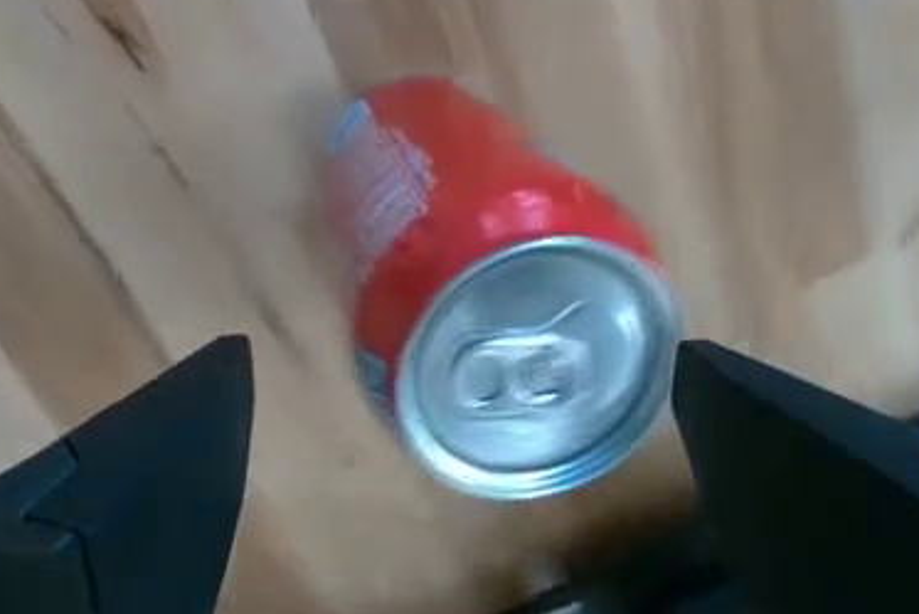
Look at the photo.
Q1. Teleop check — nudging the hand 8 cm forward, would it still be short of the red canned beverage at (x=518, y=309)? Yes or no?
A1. no

